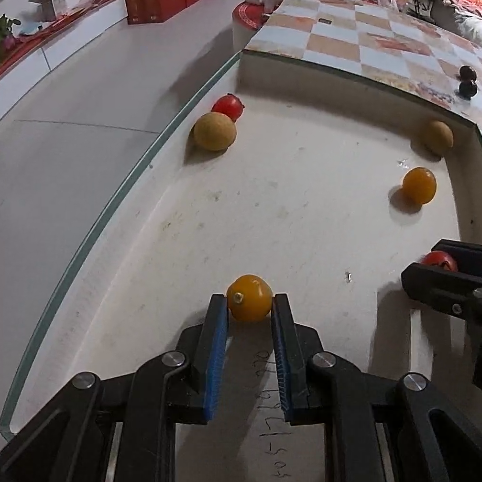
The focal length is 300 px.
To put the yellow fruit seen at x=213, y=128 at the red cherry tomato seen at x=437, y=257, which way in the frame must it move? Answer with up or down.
Down.
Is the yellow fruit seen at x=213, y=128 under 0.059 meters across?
Yes.
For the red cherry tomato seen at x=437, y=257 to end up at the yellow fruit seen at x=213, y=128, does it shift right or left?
Left.
